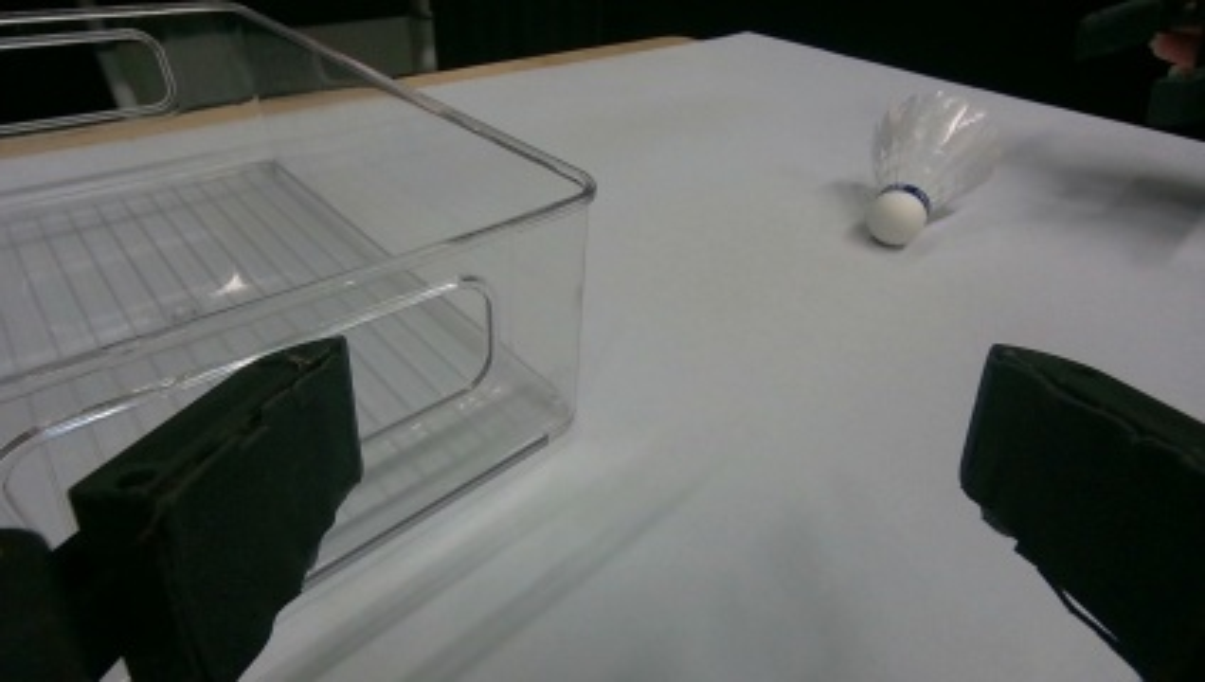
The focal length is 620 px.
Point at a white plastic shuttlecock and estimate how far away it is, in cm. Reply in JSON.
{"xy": [936, 149], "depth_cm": 30.2}
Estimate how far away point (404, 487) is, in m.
0.164
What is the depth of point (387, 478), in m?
0.162
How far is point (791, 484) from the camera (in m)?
0.181
